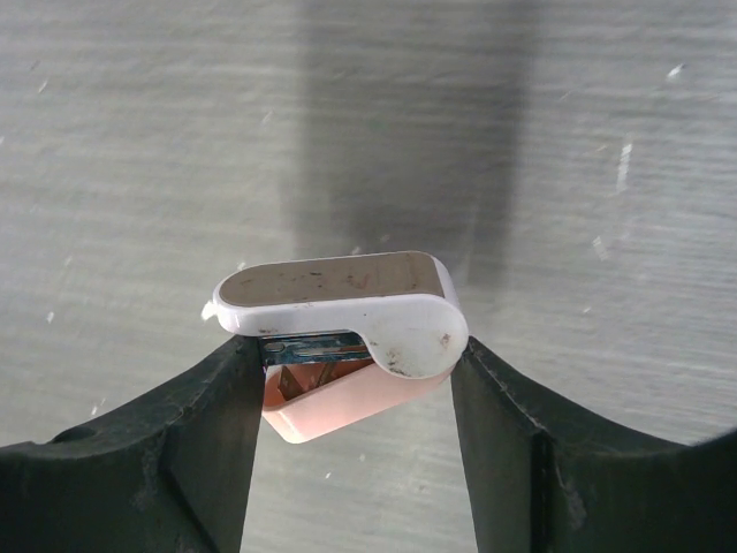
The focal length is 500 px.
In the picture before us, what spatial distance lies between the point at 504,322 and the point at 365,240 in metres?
0.056

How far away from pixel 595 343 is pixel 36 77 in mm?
208

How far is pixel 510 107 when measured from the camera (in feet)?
0.454

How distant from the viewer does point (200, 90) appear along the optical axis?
0.155 metres

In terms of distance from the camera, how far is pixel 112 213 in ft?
0.610

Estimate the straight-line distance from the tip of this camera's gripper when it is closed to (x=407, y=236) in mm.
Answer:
39

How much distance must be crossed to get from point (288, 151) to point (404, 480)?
15.2cm

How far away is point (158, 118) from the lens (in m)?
0.163

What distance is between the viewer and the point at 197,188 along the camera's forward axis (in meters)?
0.172

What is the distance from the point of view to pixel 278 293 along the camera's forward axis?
133 mm

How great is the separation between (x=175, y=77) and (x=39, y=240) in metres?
0.098

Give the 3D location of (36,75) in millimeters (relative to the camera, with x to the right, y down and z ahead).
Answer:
(-111, -67, 165)

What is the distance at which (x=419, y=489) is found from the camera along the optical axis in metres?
0.224

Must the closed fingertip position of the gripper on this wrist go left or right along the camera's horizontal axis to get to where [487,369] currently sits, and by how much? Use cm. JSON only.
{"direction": "right", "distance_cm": 2.9}

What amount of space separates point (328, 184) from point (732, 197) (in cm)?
11.7

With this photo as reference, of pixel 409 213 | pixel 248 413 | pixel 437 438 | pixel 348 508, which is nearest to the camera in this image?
pixel 248 413

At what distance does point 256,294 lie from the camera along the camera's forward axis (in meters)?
0.134

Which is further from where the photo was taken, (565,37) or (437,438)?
(437,438)

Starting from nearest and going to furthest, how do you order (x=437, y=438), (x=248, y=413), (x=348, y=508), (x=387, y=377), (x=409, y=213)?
1. (x=248, y=413)
2. (x=387, y=377)
3. (x=409, y=213)
4. (x=437, y=438)
5. (x=348, y=508)

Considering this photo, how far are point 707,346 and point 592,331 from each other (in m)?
0.036

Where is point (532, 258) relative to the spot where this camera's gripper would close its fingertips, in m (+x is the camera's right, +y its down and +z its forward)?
(0.055, -0.026, 0.009)

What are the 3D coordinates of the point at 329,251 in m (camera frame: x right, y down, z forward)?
(-0.013, -0.009, 0.173)

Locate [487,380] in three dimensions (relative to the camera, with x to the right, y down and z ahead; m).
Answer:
(0.025, 0.022, 0.102)

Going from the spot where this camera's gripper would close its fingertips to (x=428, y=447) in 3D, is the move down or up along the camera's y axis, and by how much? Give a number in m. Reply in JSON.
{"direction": "down", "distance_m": 0.052}

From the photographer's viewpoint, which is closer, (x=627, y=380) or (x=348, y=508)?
(x=627, y=380)

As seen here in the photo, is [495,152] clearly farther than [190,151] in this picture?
No

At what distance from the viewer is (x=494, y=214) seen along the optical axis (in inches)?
6.07
